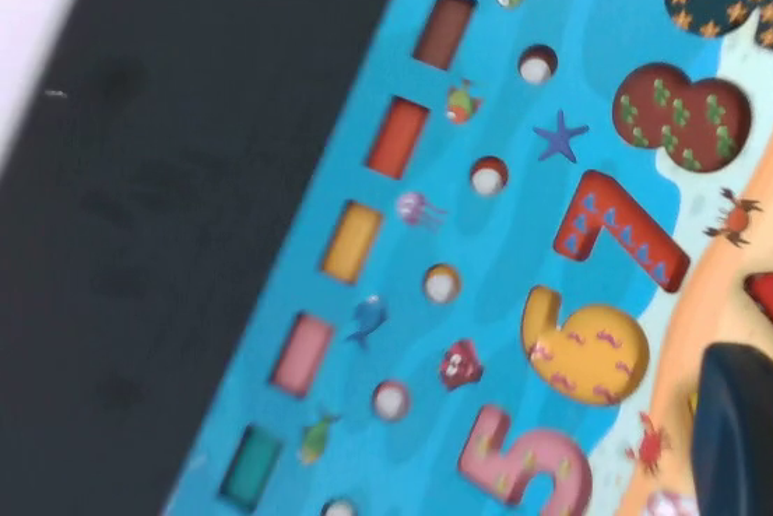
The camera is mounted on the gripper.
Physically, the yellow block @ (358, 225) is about 2.4 cm in length.
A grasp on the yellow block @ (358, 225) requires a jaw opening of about 1.2 cm.
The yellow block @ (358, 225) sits 27.0 cm from the camera.
